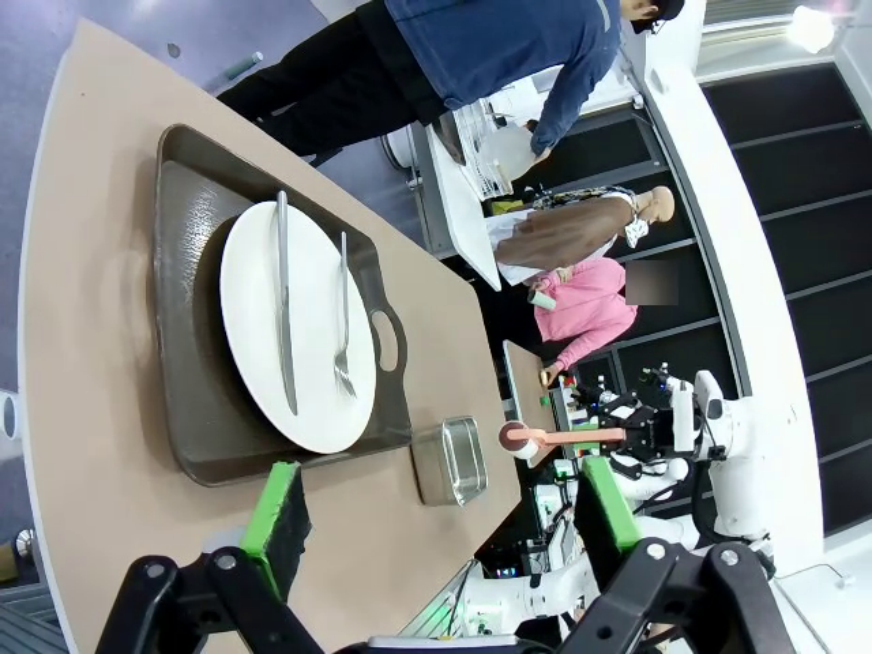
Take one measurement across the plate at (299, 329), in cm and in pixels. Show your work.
Actual size ≈ 24.9 cm
Opposite edges: (250, 209), (346, 448)
Size in the image = sqrt((346 - 250)^2 + (448 - 209)^2) = 258 px
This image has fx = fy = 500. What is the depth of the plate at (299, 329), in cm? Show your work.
Distance = focal length * actual size / size in the image = 500 * 24.9 / 258 = 48.3 cm
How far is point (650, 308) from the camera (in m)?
4.377
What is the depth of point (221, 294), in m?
0.363
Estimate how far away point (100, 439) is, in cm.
25.1
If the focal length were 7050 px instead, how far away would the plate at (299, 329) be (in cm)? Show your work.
Distance = focal length * actual size / size in the image = 7050 * 24.9 / 258 = 680.4 cm
